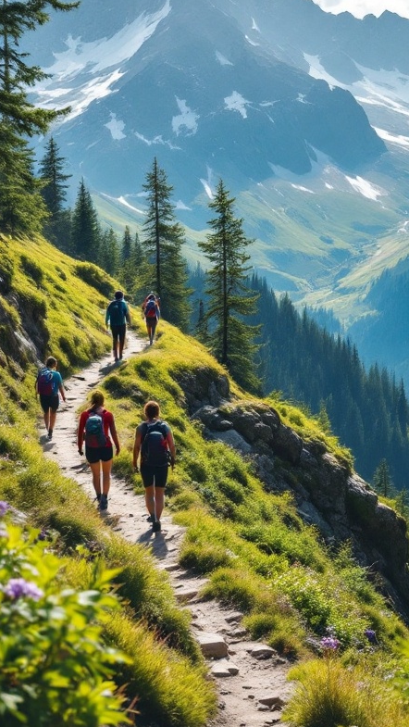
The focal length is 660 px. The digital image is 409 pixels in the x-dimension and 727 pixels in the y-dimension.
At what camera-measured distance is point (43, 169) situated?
75.3 meters

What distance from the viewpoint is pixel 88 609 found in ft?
11.6

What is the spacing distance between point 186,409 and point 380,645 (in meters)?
13.4

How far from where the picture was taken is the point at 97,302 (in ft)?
138

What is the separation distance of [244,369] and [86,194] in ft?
144

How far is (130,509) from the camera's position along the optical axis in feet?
49.1

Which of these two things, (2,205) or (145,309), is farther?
(145,309)

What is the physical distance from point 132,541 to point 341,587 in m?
6.25

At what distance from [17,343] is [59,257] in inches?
1104

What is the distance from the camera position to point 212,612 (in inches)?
416

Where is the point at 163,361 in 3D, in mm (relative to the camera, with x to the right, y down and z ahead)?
(-1729, -87, 27617)

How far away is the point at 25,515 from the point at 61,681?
5.18 meters

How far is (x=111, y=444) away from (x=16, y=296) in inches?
466

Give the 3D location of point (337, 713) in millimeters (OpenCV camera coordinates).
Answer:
(1381, 3628, 6928)

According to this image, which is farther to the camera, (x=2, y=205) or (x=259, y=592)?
(x=2, y=205)

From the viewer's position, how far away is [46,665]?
11.6 feet

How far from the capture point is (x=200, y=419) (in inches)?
1003

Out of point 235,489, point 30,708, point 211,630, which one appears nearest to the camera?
point 30,708

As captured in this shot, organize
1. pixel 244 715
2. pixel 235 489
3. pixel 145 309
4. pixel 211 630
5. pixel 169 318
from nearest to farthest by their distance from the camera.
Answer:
pixel 244 715 → pixel 211 630 → pixel 235 489 → pixel 145 309 → pixel 169 318

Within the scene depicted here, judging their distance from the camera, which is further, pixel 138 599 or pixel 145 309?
pixel 145 309

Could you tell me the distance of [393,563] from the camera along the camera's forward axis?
3064cm

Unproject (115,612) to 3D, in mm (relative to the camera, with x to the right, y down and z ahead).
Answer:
(-902, 2514, 6750)

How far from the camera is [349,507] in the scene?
2972 cm
